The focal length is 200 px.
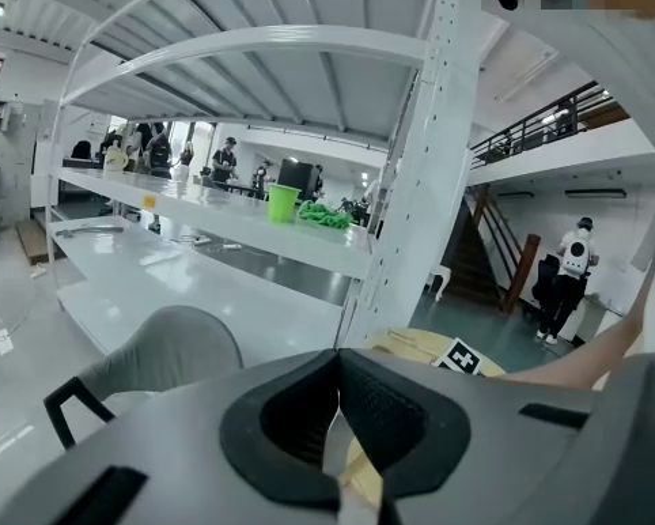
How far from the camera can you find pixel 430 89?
0.27 m

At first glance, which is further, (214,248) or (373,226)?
(214,248)

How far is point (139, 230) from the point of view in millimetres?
1147

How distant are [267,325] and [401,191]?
0.67m

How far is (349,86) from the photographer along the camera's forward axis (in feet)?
1.57

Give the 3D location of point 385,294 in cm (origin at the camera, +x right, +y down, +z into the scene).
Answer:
(10.8, 6.0, 37.5)

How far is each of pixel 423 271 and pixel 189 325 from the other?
80.5cm

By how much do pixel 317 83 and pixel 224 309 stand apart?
0.87m

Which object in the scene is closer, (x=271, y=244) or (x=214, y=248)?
(x=271, y=244)

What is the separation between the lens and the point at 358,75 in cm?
41.1

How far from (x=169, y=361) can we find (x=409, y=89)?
933 mm

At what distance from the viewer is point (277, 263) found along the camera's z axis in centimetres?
252.5

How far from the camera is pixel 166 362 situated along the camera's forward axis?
1.416ft

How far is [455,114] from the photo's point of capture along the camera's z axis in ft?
2.01

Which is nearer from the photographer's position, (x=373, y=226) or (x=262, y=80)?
(x=262, y=80)

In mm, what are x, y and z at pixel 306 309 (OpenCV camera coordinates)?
(-98, 219, 943)

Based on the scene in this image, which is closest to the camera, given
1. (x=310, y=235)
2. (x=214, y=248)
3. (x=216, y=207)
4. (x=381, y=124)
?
(x=310, y=235)

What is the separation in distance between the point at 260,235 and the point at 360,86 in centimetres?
50.4

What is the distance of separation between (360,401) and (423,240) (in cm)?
77.5

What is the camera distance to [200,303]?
2.464ft

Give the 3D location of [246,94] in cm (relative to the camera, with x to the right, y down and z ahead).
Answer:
(-31.4, -64.0, 61.8)

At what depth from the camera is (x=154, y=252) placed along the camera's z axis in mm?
986

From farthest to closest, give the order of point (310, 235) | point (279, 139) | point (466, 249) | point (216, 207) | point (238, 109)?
point (279, 139) → point (466, 249) → point (238, 109) → point (216, 207) → point (310, 235)
